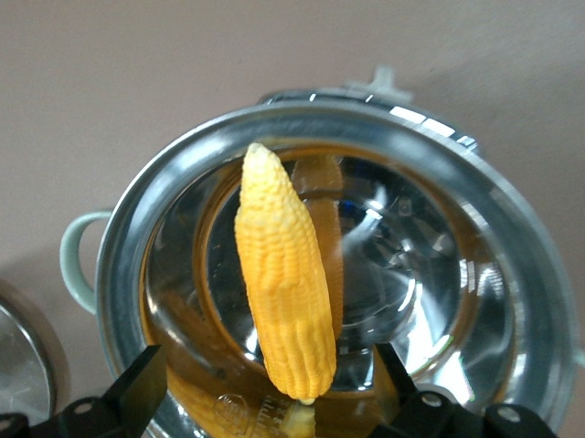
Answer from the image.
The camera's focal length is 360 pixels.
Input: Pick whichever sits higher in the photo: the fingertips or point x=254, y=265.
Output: point x=254, y=265
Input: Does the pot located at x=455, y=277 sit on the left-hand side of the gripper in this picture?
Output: no
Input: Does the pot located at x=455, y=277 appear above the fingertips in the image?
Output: yes
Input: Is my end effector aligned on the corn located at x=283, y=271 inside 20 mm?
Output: no
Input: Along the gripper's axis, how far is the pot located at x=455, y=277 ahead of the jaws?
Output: 1.9 in
